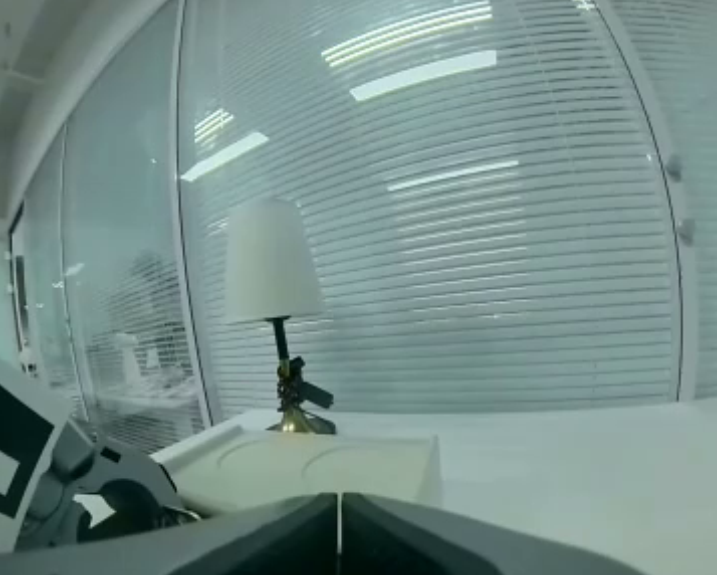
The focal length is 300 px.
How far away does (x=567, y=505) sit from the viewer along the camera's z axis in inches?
8.50

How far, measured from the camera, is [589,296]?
0.45m

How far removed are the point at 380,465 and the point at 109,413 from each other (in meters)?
1.50

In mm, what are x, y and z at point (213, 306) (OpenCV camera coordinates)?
(-382, 43, 749)

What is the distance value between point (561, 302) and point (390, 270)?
0.31 meters

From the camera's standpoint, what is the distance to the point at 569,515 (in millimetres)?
202

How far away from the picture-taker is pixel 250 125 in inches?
28.18

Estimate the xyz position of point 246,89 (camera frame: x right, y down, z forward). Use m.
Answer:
(-0.288, -0.539, 0.726)

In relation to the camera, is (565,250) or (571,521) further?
(565,250)

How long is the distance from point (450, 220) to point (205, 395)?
76.1 cm

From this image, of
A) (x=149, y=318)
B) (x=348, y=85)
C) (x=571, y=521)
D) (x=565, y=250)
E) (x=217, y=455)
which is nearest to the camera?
(x=571, y=521)

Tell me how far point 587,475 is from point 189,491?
1.332 feet

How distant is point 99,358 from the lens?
1.07m

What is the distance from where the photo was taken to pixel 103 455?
13.3 cm

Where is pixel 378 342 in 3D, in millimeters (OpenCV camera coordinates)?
(40, 107, 584)

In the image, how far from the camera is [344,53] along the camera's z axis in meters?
0.62

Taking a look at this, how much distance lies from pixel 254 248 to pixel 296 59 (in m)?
0.58

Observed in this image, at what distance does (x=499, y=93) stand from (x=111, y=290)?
137.1 centimetres

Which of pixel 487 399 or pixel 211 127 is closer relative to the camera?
pixel 487 399

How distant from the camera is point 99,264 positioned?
1.03 meters

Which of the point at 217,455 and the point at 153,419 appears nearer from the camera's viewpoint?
the point at 217,455

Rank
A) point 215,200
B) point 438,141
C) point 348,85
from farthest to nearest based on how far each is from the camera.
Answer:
point 215,200, point 348,85, point 438,141

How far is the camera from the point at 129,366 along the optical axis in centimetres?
95.4
